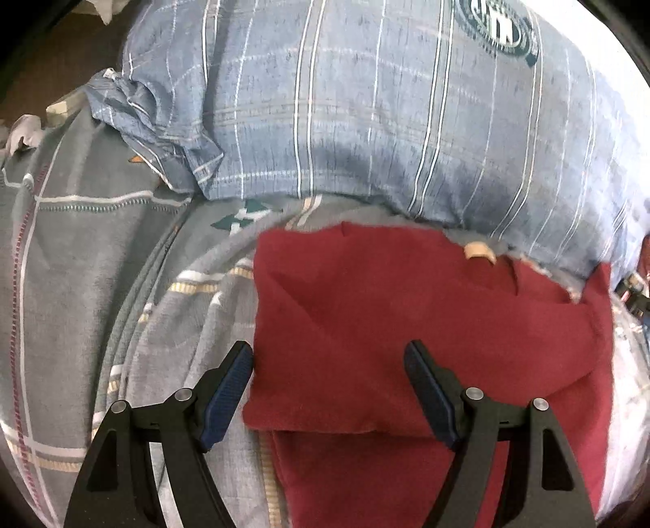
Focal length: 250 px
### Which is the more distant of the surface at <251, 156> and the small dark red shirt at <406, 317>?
surface at <251, 156>

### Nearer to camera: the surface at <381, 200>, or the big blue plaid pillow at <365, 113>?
big blue plaid pillow at <365, 113>

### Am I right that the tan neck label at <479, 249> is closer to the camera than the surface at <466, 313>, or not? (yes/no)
No.

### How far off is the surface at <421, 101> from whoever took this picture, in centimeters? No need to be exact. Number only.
22

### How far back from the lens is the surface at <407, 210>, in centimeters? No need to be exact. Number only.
30

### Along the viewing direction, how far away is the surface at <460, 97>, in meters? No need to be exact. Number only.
0.21

